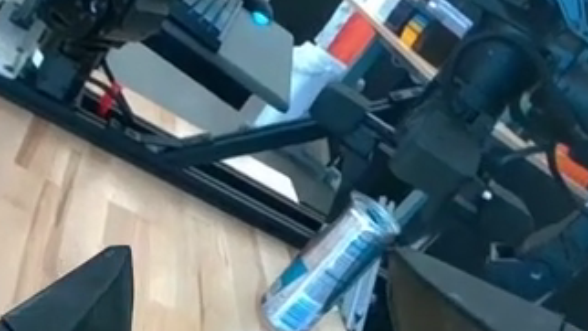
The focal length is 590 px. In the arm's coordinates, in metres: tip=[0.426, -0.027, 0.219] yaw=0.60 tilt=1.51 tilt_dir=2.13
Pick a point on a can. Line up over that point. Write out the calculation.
Can: at (349, 244)
Going straight down, the gripper lands: below the image
Gap right in the image ≈ 0.193 m
Gap up in the image ≈ 0.326 m
Image right, in the arm's axes = (cos(yaw), sin(yaw)) = (cos(0.60), sin(0.60)) = (0.825, 0.565)
Image up, in the arm's axes = (-sin(yaw), cos(yaw)) = (-0.565, 0.825)
Move = gap right * image right + gap up * image up = 0.193 * (0.825, 0.565) + 0.326 * (-0.565, 0.825) = (-0.025, 0.378) m
Target = tip + move = (0.426, -0.027) + (-0.025, 0.378) = (0.401, 0.351) m
Length of the move = sqrt((-0.025)^2 + 0.378^2) = 0.379 m
Lined up before moving (within 0.02 m)? 0.379 >= 0.02, so no
